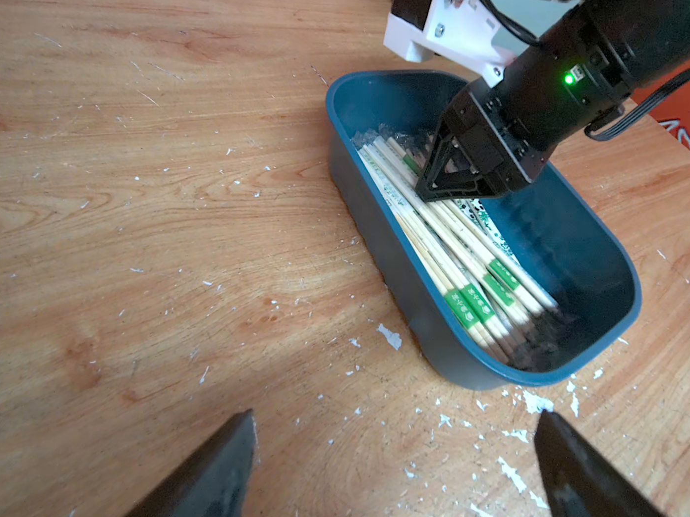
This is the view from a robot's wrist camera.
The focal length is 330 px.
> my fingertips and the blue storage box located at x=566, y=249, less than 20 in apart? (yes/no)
yes
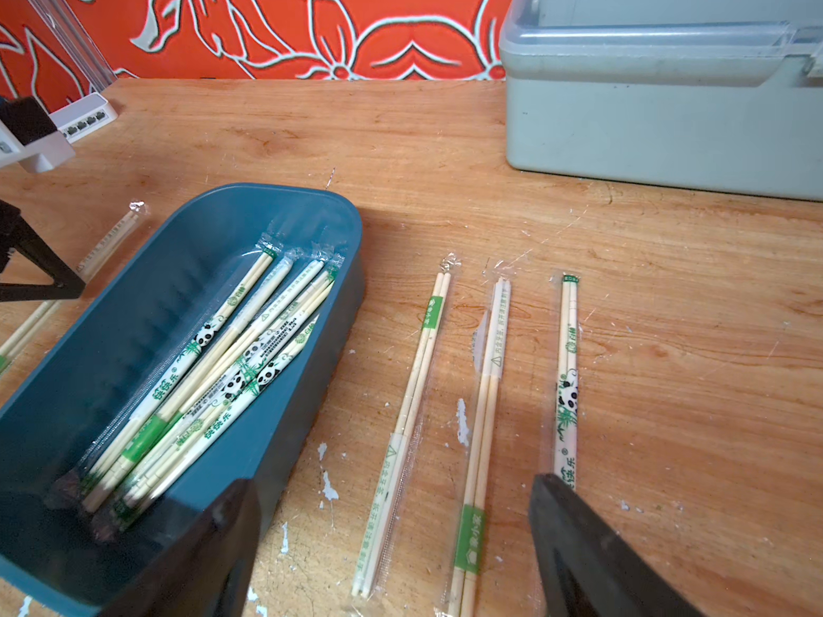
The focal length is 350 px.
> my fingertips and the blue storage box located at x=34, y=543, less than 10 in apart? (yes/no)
yes
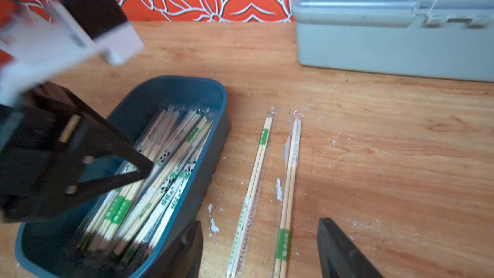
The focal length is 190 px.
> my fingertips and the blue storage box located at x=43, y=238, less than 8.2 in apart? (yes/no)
no
